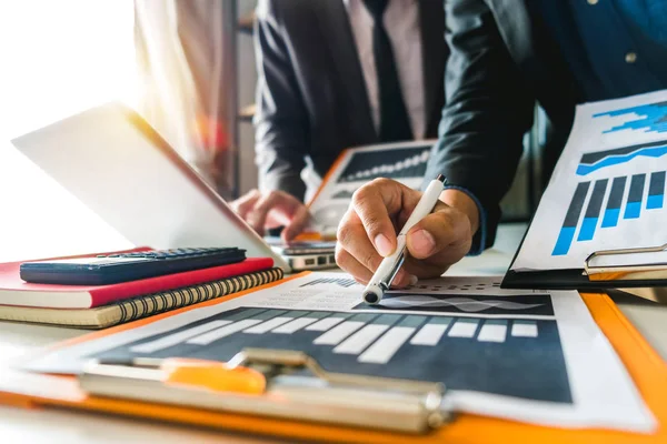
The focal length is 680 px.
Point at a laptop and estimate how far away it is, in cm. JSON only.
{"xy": [148, 187], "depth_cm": 45.8}
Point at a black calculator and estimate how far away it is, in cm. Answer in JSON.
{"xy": [127, 265], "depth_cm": 35.9}
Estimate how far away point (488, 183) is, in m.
0.529
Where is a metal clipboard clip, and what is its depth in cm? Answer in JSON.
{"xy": [271, 389], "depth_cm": 23.5}
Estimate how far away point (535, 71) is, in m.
0.597
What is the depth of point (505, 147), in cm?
56.7
